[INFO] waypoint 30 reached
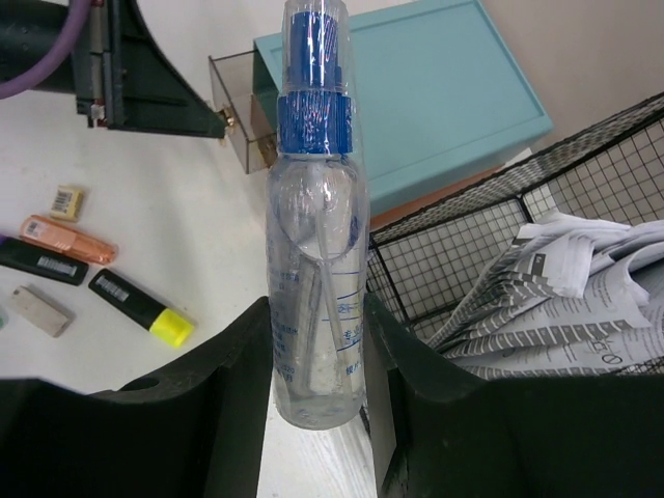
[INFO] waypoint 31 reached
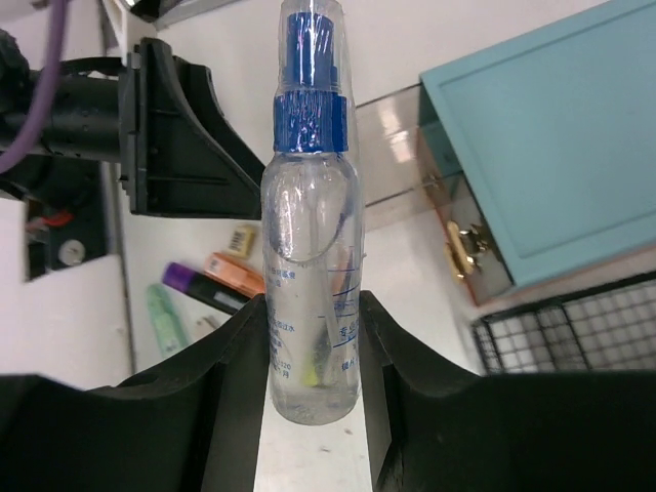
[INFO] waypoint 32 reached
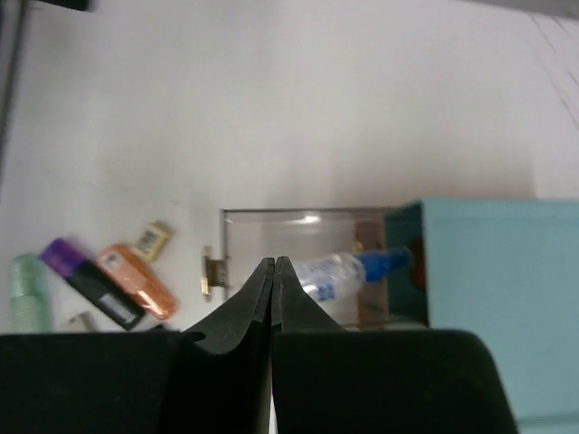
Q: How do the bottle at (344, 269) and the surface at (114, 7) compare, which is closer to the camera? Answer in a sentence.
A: Of the surface at (114, 7) and the bottle at (344, 269), the one nearer the lens is the bottle at (344, 269).
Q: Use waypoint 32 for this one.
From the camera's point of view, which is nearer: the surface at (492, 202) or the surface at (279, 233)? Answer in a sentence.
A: Between the surface at (492, 202) and the surface at (279, 233), the lens is nearest to the surface at (492, 202).
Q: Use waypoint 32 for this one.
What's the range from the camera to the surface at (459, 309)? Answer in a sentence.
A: The surface at (459, 309) has a depth from the camera of 23.8 cm.
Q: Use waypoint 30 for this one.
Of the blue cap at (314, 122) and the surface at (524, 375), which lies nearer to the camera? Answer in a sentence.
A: For the blue cap at (314, 122) versus the surface at (524, 375), closer to the camera is the blue cap at (314, 122).
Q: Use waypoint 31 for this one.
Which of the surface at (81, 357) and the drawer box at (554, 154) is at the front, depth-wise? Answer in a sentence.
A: Measured from the camera, the closer of the surface at (81, 357) and the drawer box at (554, 154) is the drawer box at (554, 154).
